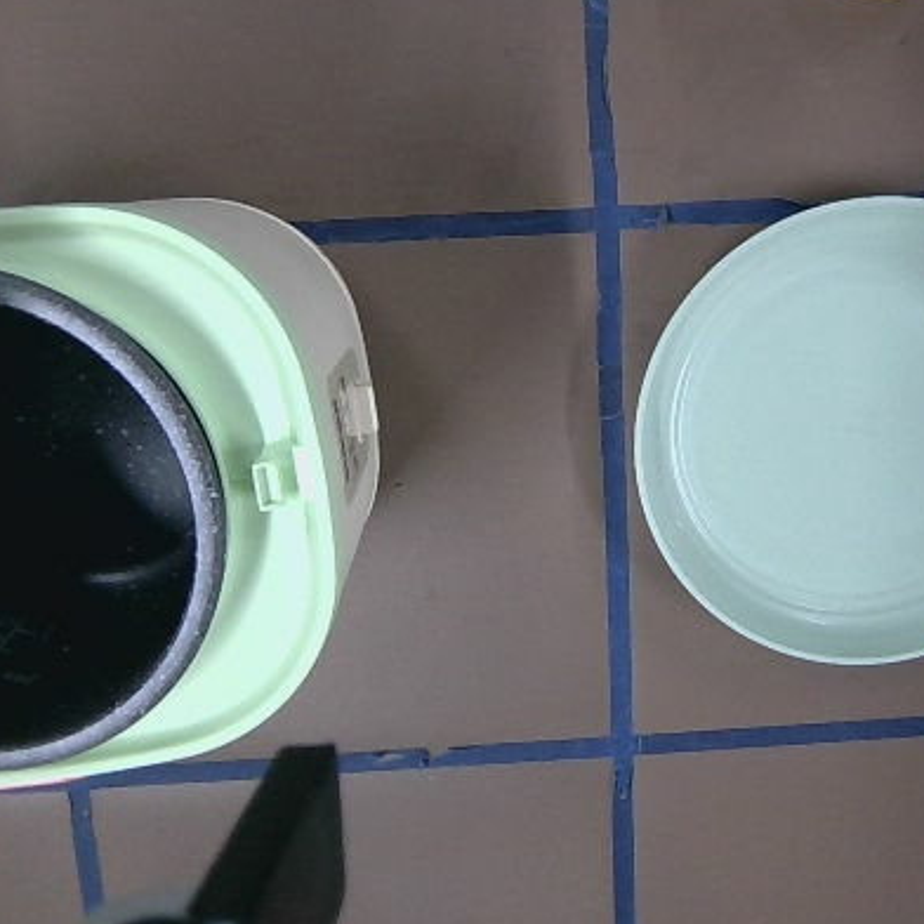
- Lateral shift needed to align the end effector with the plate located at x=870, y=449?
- right 110 mm
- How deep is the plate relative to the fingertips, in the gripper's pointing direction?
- 310 mm
